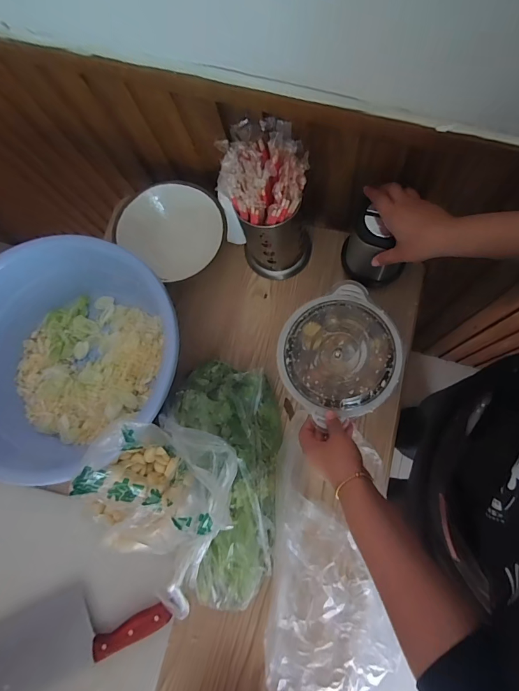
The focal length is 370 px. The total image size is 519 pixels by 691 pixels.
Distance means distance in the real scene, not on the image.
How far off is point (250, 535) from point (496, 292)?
0.659m

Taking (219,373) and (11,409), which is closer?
(219,373)

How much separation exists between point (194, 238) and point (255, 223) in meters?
0.181

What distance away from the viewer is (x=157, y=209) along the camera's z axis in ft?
2.069

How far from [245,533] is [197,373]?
23.1 centimetres

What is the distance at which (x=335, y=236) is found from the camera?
2.125 ft

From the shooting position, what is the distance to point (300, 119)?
18.18 inches

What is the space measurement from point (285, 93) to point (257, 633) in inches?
29.73

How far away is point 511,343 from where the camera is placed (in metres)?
0.933

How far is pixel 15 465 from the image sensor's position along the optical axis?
1.795ft

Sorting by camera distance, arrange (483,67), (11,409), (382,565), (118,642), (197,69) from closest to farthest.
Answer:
(382,565) → (483,67) → (197,69) → (118,642) → (11,409)

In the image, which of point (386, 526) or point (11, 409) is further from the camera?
point (11, 409)

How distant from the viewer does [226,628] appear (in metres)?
0.565

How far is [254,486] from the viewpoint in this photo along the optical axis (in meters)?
0.514

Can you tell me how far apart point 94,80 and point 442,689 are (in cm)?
74.1

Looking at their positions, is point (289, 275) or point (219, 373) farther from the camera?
point (289, 275)

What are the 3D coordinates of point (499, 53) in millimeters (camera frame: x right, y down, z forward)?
(253, -307, 352)

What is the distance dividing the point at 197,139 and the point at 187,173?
0.343ft

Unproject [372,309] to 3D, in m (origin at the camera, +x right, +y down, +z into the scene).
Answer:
(0.169, -0.053, 0.521)

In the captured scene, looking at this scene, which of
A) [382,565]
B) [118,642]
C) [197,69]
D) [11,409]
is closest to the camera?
[382,565]

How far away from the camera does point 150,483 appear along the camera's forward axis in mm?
541

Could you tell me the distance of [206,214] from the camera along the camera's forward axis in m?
0.645

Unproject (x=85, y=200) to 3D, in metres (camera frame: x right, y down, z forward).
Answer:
(-0.391, -0.338, 0.926)
